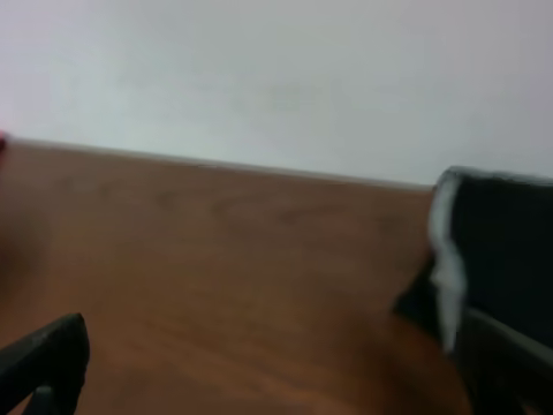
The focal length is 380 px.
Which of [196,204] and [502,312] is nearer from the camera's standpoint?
[502,312]

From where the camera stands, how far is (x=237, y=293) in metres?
0.440

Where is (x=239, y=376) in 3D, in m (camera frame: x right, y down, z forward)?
(-0.037, 0.166, 0.367)

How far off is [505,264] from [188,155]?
489 millimetres

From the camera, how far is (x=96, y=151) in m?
0.695

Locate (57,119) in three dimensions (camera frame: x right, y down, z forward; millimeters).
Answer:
(-403, -162, 673)

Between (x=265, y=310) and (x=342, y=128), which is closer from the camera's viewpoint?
(x=265, y=310)

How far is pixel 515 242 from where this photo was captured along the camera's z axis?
16.41 inches

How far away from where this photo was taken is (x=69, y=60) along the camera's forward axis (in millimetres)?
584

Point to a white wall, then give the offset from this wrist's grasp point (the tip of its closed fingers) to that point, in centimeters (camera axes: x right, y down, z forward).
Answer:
[272, 69], offset (-0.3, -22.2, 41.2)

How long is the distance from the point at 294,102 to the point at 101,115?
0.346m

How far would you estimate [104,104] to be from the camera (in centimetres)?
62.1

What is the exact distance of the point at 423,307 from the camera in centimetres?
39.2

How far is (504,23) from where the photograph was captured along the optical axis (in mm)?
407

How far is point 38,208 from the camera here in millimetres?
580

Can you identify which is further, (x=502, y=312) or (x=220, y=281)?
(x=220, y=281)

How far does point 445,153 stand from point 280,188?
9.40 inches

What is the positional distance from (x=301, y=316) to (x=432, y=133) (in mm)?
299
